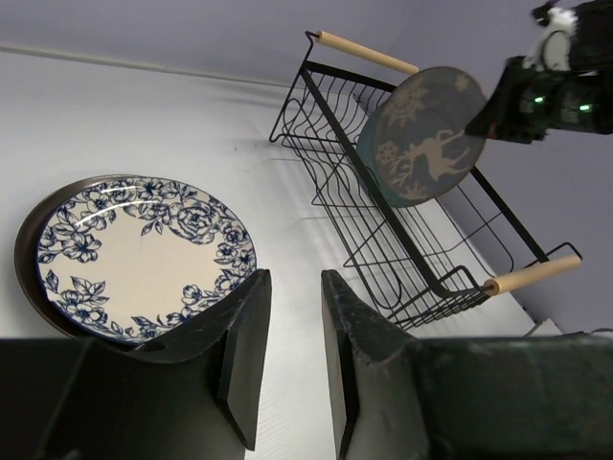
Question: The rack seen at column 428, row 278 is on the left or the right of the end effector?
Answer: Right, no doubt.

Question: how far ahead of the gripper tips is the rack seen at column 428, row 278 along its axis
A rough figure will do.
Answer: Something like 0.14 m.

